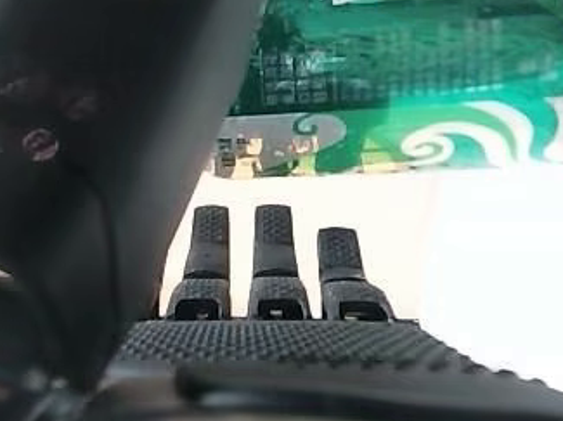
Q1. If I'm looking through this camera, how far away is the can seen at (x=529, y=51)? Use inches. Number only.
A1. 5.4

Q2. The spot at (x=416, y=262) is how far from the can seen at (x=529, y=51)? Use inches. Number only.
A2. 17.8

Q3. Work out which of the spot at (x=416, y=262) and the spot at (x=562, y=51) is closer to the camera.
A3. spot at (x=562, y=51)

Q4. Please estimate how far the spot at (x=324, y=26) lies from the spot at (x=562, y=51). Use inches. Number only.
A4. 2.3

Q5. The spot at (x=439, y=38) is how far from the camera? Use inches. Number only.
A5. 5.3

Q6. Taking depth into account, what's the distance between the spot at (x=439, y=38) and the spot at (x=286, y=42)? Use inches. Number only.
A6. 1.5

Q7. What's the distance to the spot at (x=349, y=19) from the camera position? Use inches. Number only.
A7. 5.3

